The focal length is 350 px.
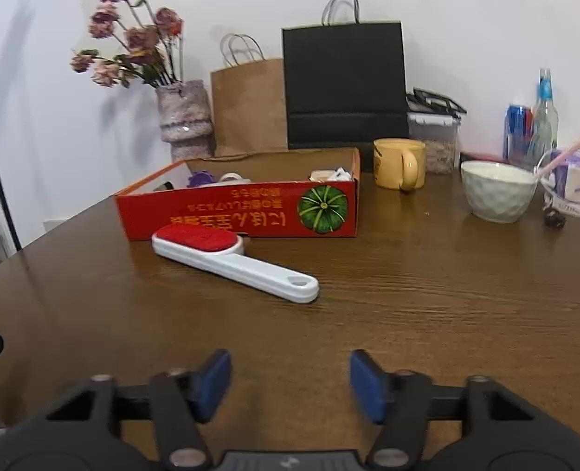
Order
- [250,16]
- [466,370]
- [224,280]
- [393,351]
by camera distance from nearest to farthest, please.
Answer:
[466,370]
[393,351]
[224,280]
[250,16]

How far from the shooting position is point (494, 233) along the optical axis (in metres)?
0.397

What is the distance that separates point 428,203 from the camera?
50.5 centimetres

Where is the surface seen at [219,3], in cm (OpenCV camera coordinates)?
(-18.0, -61.3, 74.4)

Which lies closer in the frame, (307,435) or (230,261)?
(307,435)

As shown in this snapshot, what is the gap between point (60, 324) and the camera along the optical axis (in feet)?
0.950

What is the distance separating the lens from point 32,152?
1.136 meters

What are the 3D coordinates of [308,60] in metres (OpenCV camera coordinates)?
(0.038, -0.371, 0.660)

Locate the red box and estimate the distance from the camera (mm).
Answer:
(239, 213), 419 mm

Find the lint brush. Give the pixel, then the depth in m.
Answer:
(230, 261), 0.335 m

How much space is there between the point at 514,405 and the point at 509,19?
34.29 inches

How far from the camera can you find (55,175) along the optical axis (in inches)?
45.12

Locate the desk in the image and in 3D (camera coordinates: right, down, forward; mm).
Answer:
(429, 312), at (117, 62, 266)

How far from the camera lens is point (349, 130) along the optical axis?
691 millimetres

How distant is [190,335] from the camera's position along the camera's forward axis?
26.4 centimetres

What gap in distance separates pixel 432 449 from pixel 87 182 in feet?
4.300

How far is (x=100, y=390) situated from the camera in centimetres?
7.4

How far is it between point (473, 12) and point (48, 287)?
3.148ft

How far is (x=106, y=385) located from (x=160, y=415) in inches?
0.90

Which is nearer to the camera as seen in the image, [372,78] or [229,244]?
[229,244]
